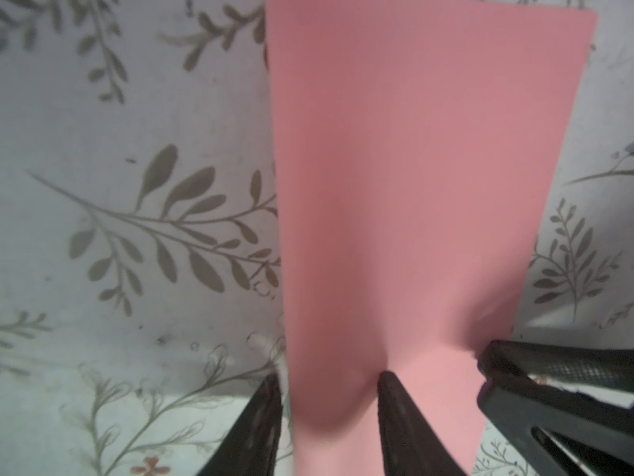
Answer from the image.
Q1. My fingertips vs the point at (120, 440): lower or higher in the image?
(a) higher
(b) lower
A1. (a) higher

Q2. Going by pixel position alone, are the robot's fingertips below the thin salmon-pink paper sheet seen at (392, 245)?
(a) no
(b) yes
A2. (b) yes

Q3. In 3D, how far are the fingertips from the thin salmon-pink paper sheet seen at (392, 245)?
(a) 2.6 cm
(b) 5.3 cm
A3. (b) 5.3 cm

